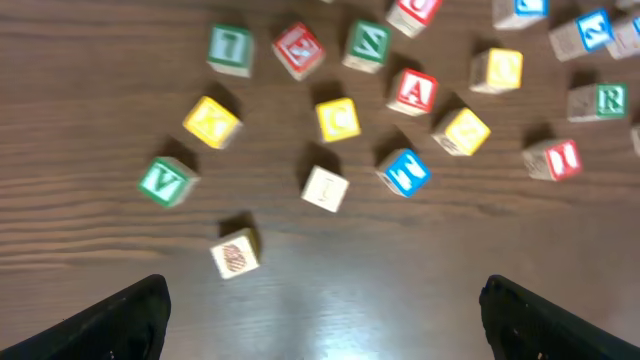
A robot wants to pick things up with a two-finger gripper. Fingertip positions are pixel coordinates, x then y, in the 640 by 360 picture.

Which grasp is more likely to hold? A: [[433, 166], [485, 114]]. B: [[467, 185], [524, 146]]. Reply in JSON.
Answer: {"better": "A", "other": "misses"}

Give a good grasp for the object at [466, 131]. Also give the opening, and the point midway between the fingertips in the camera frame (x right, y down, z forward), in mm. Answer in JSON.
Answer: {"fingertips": [[431, 108], [475, 156]], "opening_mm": 62, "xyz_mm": [122, -44, 300]}

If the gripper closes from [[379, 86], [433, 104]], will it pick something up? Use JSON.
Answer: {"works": true}

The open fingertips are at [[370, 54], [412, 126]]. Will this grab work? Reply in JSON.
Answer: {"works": false, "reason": "blocked"}

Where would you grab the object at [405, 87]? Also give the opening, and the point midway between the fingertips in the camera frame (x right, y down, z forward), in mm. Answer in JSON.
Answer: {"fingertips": [[395, 55], [415, 136]], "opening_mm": 74, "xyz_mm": [75, -76, 293]}

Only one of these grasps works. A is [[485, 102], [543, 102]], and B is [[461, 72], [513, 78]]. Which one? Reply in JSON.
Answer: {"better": "B", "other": "finger_hits_object"}

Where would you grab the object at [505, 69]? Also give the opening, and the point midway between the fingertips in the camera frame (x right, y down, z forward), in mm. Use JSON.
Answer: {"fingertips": [[484, 104], [489, 46]], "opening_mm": 53, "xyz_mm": [153, -97, 299]}

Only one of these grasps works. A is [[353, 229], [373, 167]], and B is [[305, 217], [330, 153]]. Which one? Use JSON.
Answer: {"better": "B", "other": "misses"}

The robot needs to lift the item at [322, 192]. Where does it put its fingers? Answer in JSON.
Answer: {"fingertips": [[295, 174], [348, 199]]}

